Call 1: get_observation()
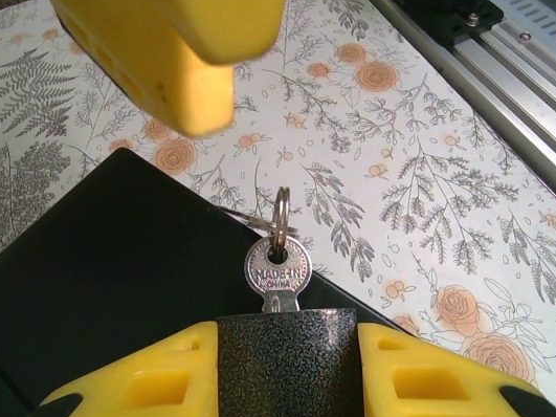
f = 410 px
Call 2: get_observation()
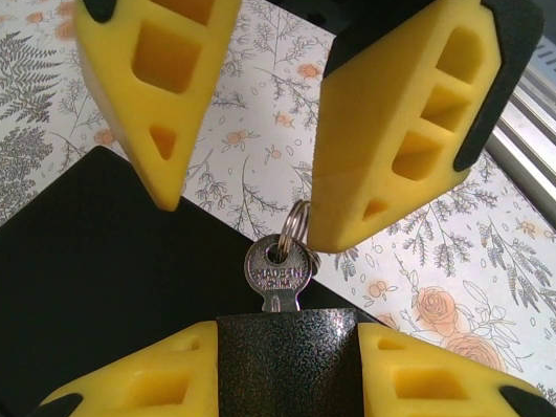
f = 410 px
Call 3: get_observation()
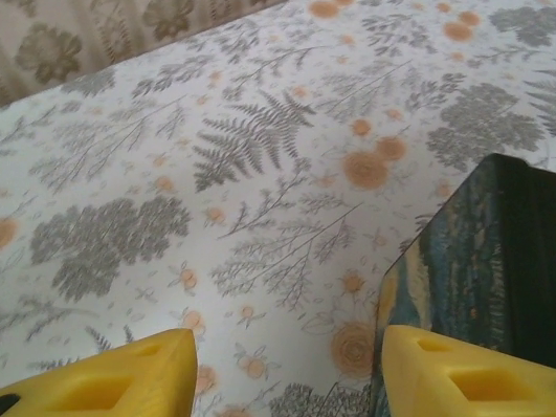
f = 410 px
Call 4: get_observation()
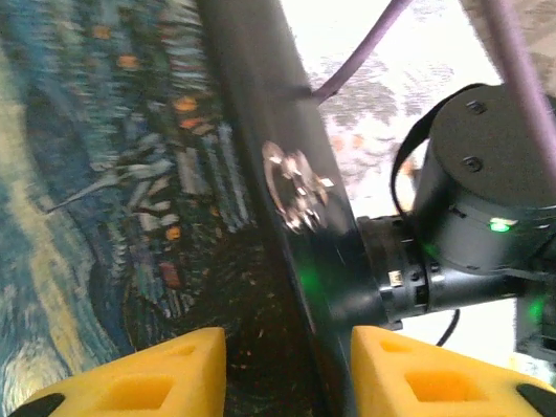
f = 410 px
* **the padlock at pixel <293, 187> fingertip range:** 3.9 centimetres
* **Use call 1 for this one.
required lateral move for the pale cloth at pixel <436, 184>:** Right
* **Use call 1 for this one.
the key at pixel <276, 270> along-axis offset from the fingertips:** 1.0 centimetres
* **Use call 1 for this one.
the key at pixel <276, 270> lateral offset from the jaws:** 0.3 centimetres left
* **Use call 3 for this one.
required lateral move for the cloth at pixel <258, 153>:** Left
